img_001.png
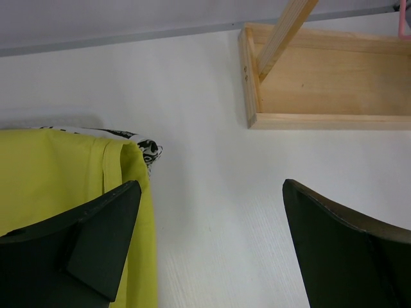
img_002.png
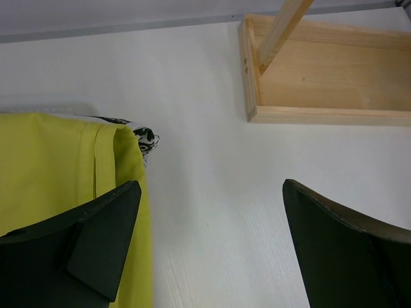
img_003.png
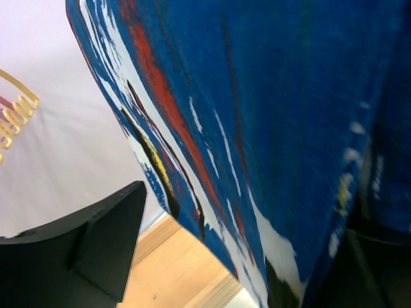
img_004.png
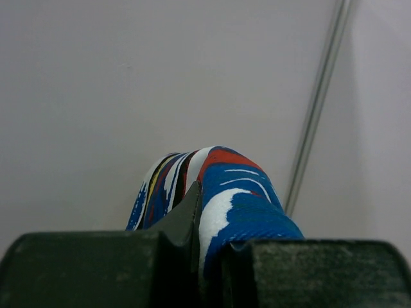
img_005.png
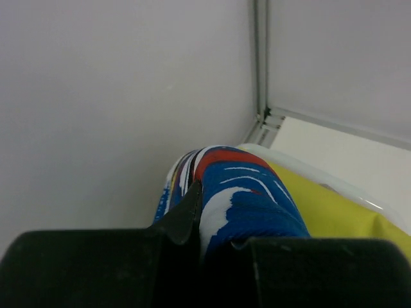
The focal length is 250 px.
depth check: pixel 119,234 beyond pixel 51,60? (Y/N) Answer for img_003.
N
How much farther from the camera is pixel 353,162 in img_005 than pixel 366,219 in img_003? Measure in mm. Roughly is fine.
408 millimeters
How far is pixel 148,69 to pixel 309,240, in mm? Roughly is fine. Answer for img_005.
268 millimeters
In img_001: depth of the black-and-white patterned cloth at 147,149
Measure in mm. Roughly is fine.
296 millimeters
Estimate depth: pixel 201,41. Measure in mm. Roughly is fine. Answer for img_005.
330 millimeters
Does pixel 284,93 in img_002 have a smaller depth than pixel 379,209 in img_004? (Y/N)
Y
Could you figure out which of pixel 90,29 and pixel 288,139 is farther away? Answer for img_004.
pixel 288,139
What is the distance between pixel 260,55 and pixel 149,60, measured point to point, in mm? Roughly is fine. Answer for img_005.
291 millimeters
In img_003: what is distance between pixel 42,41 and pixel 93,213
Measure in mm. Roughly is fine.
535 millimeters
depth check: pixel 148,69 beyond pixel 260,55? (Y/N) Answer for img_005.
N
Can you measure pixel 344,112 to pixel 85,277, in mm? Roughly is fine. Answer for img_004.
745 millimeters
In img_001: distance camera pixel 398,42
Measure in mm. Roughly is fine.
639 millimeters
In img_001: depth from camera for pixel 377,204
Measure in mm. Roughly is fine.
549 millimeters
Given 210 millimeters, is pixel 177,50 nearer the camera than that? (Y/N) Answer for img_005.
N
